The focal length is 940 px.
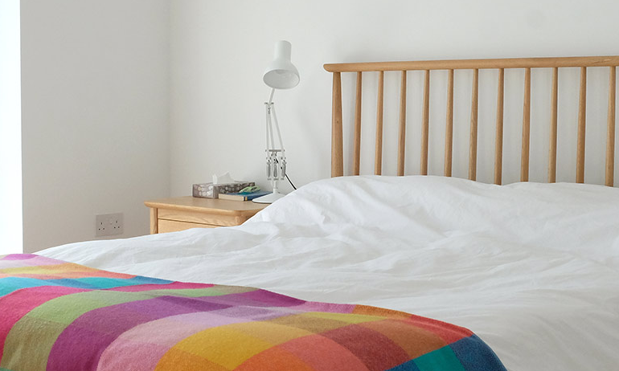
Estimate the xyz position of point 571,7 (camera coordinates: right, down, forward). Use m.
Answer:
(0.85, -0.58, 3.06)

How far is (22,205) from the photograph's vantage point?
12.4 ft

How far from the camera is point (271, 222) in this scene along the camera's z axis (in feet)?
10.0

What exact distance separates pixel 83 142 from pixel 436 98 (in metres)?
1.53

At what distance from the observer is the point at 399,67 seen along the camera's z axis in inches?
135

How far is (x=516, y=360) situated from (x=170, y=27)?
301 cm

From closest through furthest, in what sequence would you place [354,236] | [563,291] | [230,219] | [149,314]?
[149,314] < [563,291] < [354,236] < [230,219]

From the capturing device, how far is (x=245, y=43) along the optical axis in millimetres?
4008

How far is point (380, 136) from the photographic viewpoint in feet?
11.4

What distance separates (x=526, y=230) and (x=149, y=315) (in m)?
1.33

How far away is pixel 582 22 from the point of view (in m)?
3.04

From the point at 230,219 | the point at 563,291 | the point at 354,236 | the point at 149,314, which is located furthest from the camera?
the point at 230,219

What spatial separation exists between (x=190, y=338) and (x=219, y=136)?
2.70 m

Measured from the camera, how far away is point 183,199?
377 cm

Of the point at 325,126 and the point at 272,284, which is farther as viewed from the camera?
the point at 325,126

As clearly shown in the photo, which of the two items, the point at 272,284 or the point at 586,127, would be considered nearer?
the point at 272,284

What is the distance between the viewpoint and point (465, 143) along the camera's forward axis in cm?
334

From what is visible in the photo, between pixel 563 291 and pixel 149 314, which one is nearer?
pixel 149 314

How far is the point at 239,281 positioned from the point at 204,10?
89.8 inches

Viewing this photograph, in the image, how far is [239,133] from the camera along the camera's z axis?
4053 millimetres

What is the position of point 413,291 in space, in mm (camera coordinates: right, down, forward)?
(227, 231, 2048)

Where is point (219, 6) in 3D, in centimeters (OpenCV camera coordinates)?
(-39, -78, 410)

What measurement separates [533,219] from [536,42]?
770 mm
